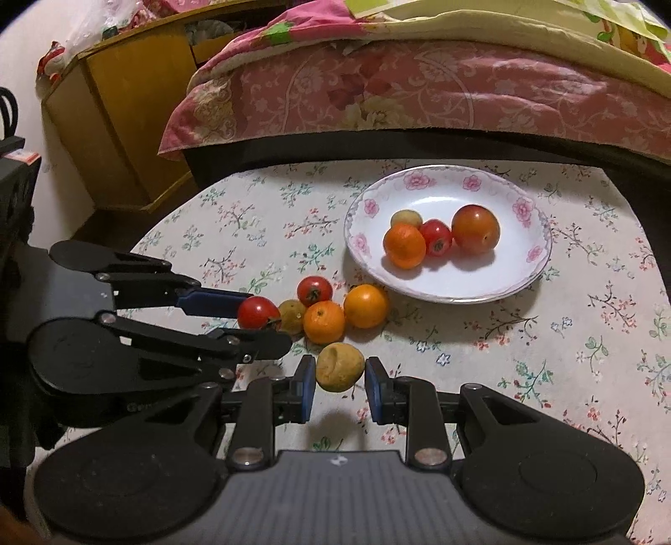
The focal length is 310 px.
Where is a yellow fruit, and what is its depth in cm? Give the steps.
Position in the image: (340, 367)
Edges: (337, 392), (342, 342)
Span in the image = sqrt((342 - 337)**2 + (392 - 342)**2) = 50 px
Actual span ~ 2.3 cm
Depth = focal length * actual span / span in the image = 310 * 2.3 / 50 = 14.3 cm
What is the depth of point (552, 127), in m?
0.250
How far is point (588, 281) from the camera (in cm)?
21.3
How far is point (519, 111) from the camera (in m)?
0.257
